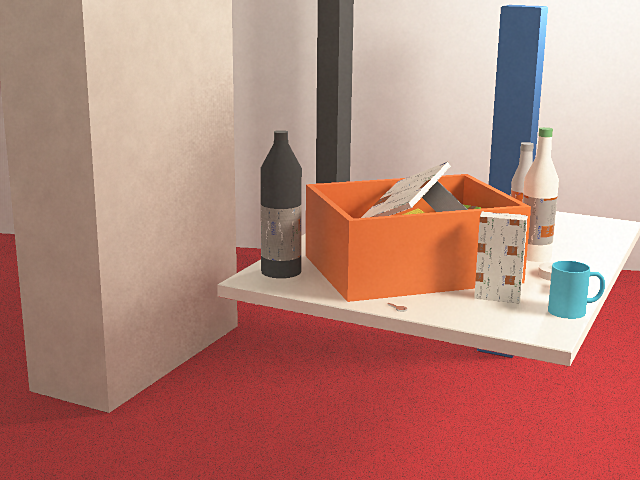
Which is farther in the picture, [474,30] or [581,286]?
[474,30]

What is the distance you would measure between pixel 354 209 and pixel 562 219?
2.126ft

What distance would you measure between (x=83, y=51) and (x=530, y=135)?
4.936 ft

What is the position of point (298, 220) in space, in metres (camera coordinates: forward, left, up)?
(1.956, 0.046, 0.042)

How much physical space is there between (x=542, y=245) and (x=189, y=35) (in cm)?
152.9

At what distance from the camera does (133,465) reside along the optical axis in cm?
267.6

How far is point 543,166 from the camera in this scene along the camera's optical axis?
2044 mm

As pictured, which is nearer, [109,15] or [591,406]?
[109,15]

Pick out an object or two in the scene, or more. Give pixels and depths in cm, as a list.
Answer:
- box (500, 257): 183.1 cm
- bottle (541, 199): 205.2 cm

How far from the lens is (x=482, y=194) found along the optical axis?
2.09 metres

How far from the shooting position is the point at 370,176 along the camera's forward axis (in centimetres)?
441.2

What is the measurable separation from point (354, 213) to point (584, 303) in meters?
0.58

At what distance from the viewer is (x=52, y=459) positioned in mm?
2703

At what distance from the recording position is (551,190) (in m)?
2.05

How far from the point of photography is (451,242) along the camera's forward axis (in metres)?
1.88

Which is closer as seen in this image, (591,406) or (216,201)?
(591,406)

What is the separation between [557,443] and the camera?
9.259 feet

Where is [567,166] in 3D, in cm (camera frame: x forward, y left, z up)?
(425.6, -114.8, 34.1)
